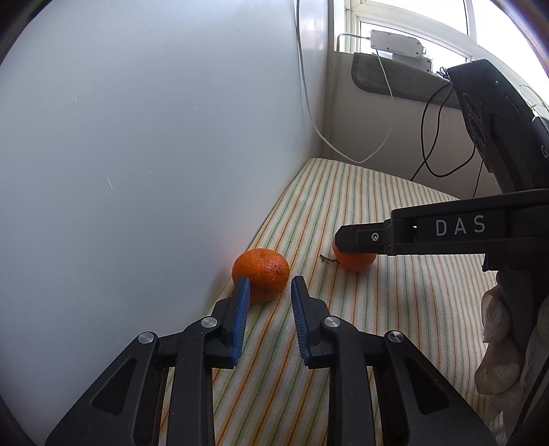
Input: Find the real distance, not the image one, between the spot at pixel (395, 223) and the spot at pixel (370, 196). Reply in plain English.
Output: The spot at pixel (395, 223) and the spot at pixel (370, 196) sit about 7 inches from each other.
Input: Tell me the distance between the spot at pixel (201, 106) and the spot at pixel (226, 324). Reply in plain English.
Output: The vector from the spot at pixel (201, 106) to the spot at pixel (226, 324) has a length of 4 inches.
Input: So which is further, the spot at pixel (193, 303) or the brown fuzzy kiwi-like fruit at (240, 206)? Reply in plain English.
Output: The camera can't see the brown fuzzy kiwi-like fruit from here.
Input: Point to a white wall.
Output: (137, 154)
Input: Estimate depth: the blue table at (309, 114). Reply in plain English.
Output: There isn't a blue table in this view.
